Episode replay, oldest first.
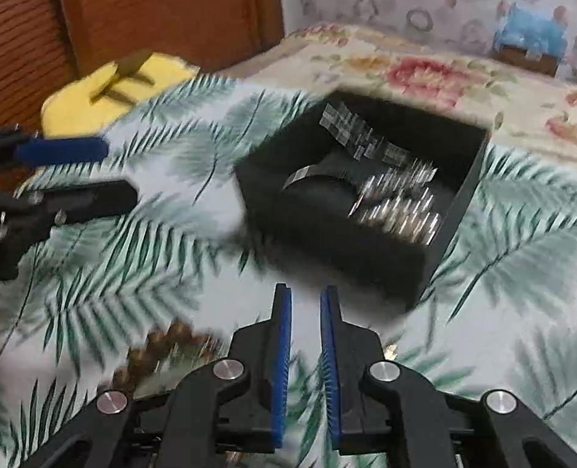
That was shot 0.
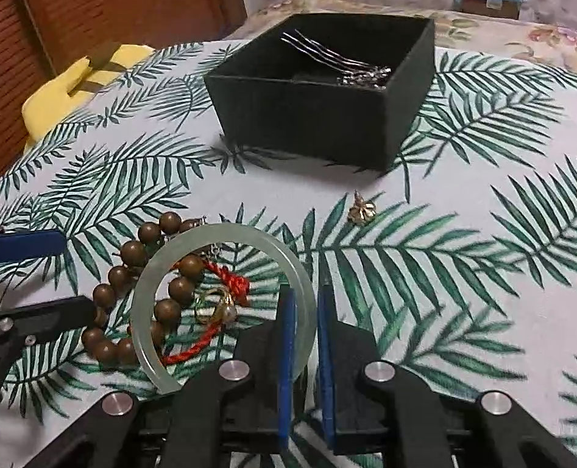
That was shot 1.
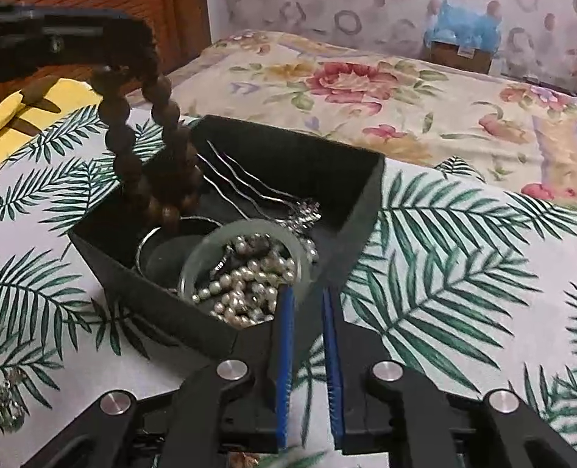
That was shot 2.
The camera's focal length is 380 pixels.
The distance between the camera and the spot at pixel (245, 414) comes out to 2.9 inches.
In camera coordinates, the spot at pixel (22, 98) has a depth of 21.9 inches.
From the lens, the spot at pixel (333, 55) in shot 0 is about 45.7 inches away.
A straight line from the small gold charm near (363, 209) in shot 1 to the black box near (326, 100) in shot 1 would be 2.5 inches long.
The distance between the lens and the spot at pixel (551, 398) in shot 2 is 5.7 inches.
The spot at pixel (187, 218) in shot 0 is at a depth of 11.2 inches.
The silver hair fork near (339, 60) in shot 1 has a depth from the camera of 11.8 inches.
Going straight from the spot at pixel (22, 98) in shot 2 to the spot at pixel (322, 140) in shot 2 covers 26.2 inches.
